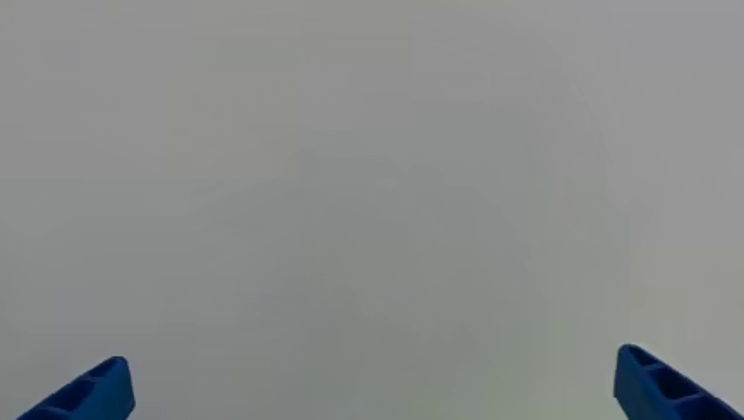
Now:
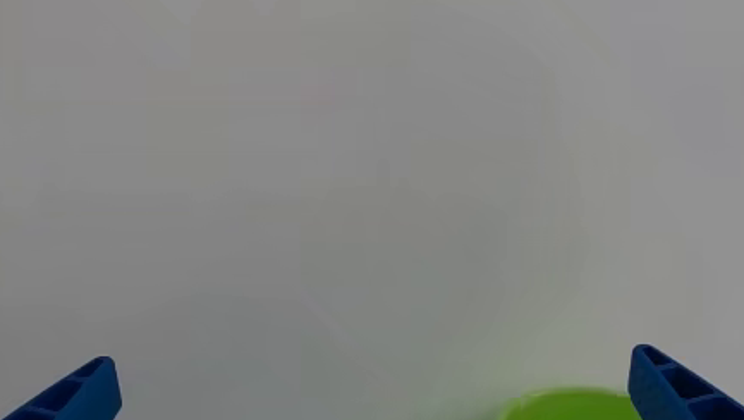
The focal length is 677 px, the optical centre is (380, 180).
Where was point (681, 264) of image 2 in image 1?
[732, 259]
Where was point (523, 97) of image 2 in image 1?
[516, 110]
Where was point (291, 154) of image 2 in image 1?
[209, 250]
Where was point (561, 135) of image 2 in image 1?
[571, 146]
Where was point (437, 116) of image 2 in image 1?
[405, 158]
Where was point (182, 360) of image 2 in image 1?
out of view
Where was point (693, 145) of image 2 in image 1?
[734, 122]
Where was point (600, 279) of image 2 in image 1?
[638, 301]
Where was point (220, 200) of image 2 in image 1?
[119, 331]
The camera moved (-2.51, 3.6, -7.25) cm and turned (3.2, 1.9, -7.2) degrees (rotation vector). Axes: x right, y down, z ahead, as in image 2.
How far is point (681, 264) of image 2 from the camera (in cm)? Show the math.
Same point in image 1: (732, 259)
Lens distortion: small
Without the rotation = (732, 259) rotated by (-3.2, -1.9, 7.2) degrees = (692, 338)
Disparity in y = 338 - 264 = 74 px
Pixels from centre = 338 - 180 = 158 px
Depth = (focal length * move down - pixels from centre * move ahead) / disparity = (677 * 3.6 - 158 * (-7.25)) / 74 = (2437.2 - (-1145.5)) / 74 = 3582.7 / 74 = 48.4 cm
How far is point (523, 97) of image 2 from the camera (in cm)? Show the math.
Same point in image 1: (516, 110)
Lens distortion: small
Without the rotation = (516, 110) rotated by (-3.2, -1.9, 7.2) degrees = (498, 164)
Disparity in y = 164 - 97 = 67 px
Pixels from centre = 164 - 180 = -16 px
Depth = (focal length * move down - pixels from centre * move ahead) / disparity = (677 * 3.6 - (-16) * (-7.25)) / 67 = (2437.2 - 116) / 67 = 2321.2 / 67 = 34.6 cm
